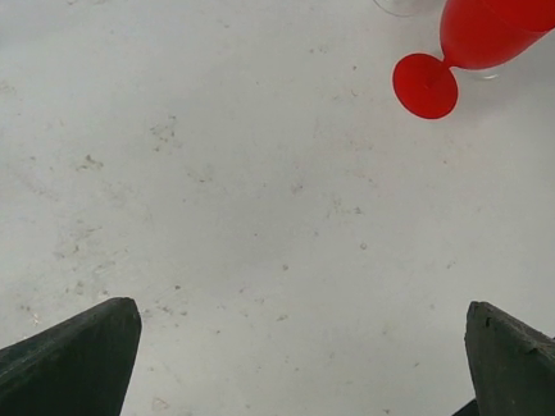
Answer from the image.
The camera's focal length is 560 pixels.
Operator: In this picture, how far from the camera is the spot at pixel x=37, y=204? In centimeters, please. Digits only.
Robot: 46.5
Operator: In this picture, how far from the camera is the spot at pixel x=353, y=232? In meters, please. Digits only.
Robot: 0.516
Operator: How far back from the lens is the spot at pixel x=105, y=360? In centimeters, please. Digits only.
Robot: 12.8
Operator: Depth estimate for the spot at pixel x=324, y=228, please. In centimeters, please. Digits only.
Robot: 51.1
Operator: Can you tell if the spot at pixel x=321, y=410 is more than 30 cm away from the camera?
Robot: yes
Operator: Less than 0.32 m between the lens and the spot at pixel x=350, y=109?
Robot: no
